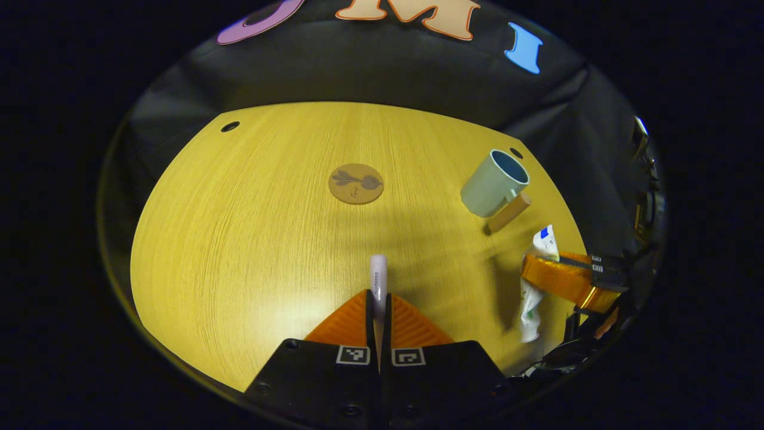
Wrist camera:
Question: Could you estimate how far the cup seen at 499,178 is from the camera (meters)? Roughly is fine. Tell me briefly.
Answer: The distance from the camera to the cup seen at 499,178 is 0.22 m.

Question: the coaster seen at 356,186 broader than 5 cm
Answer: yes

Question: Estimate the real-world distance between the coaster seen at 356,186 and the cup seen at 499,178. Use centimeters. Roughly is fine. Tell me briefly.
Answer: The coaster seen at 356,186 and the cup seen at 499,178 are 21 cm apart.

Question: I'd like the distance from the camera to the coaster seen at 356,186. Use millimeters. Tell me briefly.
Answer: The z-distance from the camera to the coaster seen at 356,186 is 283 mm.

